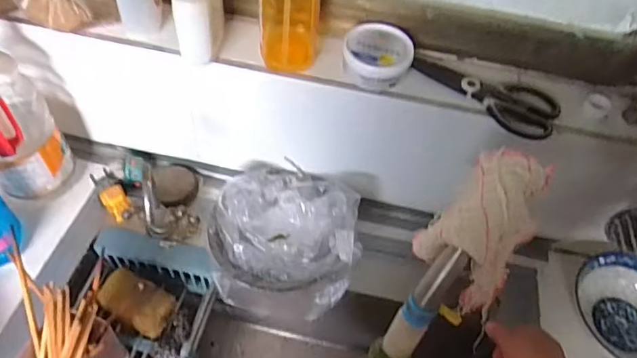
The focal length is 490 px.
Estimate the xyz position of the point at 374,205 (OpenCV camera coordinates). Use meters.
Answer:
(0.093, 0.045, 0.822)

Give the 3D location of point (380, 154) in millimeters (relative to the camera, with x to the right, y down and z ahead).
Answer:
(96, -38, 762)

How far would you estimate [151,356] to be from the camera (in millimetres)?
730

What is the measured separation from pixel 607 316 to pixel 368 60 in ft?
1.749

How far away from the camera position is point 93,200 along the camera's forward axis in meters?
0.795

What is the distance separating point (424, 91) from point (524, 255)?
383 mm

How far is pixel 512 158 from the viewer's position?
431 millimetres

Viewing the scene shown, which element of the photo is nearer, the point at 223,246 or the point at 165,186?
the point at 223,246

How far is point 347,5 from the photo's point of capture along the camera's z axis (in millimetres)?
665

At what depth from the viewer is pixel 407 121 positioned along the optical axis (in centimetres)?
72.3

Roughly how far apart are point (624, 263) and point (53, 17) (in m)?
0.904

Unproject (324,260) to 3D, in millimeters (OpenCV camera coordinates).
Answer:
(9, 114, 688)

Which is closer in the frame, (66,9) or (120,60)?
(66,9)

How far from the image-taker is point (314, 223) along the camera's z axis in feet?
2.244

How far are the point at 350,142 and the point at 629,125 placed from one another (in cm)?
38.3

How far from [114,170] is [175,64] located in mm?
204

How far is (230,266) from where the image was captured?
2.288 ft

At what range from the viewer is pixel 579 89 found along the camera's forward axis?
0.656 m

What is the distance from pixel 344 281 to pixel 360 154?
0.648 ft

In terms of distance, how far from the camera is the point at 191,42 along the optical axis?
2.000 ft

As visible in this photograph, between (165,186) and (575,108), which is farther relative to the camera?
(165,186)
